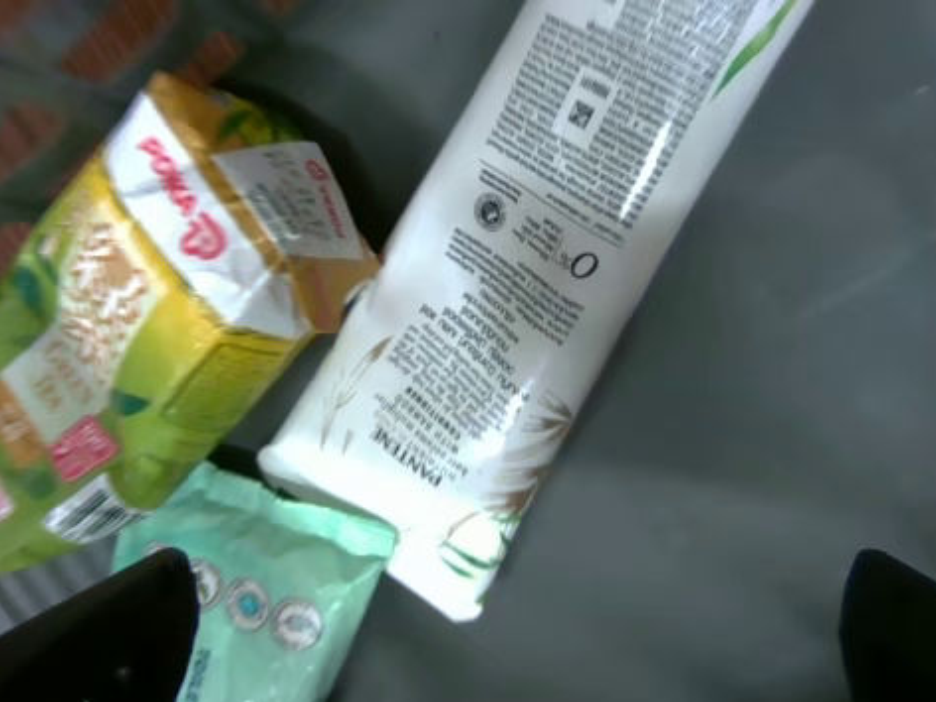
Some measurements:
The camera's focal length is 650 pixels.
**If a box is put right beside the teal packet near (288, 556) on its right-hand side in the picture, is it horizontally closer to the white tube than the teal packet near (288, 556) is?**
Yes

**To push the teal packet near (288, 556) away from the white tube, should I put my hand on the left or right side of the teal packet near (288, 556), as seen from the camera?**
Right

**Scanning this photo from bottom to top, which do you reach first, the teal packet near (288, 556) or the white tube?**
The teal packet

